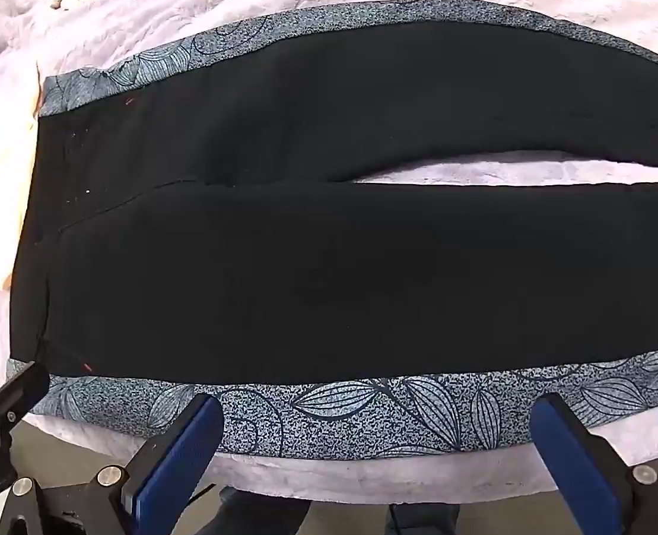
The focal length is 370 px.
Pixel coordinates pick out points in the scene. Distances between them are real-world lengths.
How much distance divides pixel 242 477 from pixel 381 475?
0.341ft

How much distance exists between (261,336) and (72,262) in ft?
0.744

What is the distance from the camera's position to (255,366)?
228mm

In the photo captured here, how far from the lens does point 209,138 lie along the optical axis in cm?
28.6

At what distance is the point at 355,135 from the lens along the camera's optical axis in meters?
0.255

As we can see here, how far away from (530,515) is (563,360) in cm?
103.4

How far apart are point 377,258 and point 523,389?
0.122 metres

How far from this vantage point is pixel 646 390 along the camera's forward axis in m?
0.174

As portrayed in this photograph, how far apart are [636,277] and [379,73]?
9.88 inches

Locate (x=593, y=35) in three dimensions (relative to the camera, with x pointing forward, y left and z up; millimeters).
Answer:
(248, -262, 252)

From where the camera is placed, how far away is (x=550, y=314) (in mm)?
193

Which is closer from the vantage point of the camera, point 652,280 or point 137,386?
point 652,280

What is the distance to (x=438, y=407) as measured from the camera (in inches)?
7.97

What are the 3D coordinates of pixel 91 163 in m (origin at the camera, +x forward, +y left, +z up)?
(0.322, 0.260, 0.114)

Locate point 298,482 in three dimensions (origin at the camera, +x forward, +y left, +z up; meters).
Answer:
(0.228, 0.026, -0.151)

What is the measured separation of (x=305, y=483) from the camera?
227mm

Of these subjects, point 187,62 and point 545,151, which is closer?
point 545,151

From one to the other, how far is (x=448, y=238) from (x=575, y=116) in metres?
0.169

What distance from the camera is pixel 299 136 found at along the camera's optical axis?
0.874ft

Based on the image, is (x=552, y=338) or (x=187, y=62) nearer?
(x=552, y=338)

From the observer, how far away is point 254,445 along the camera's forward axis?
8.81 inches
